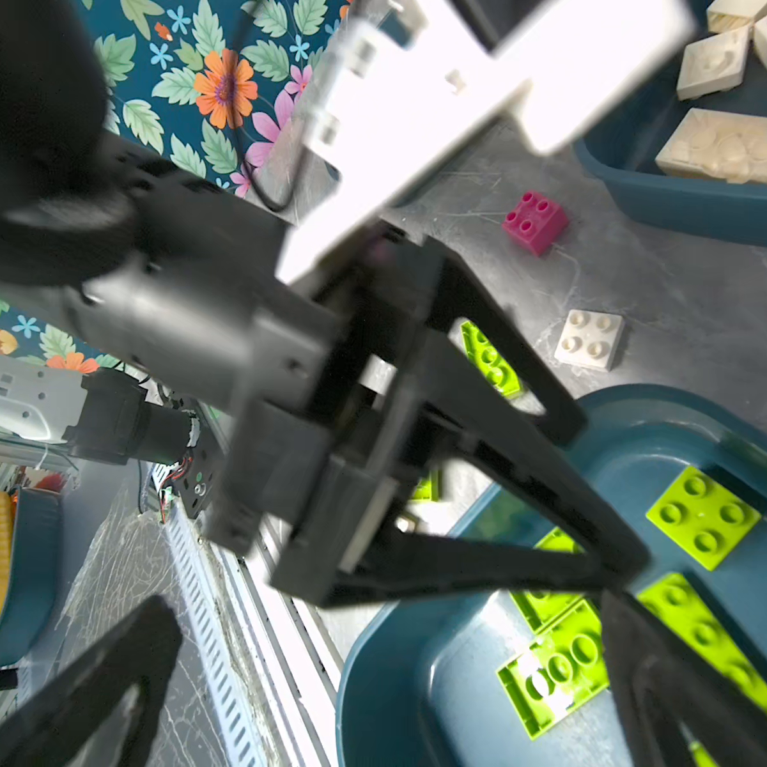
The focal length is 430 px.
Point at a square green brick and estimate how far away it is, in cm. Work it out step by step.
Pixel: (698, 512)
Opposite edges: (678, 544), (726, 488)
Apparent size = √((726 - 678)² + (544 - 488)²) = 74 px
Actual size ≈ 3.1 cm
Distance from the camera = focal length × actual size / apparent size = 430 × 3.1 / 74 = 18.0 cm
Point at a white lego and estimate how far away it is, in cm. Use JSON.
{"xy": [732, 147], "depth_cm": 23.1}
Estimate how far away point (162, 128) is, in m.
0.655
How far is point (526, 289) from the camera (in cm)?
31.2
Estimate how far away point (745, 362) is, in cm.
21.9
